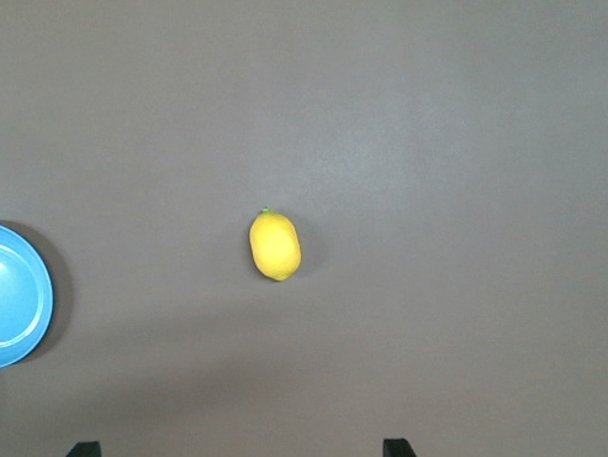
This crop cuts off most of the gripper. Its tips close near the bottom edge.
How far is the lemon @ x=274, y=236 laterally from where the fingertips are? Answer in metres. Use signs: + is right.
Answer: 0.013
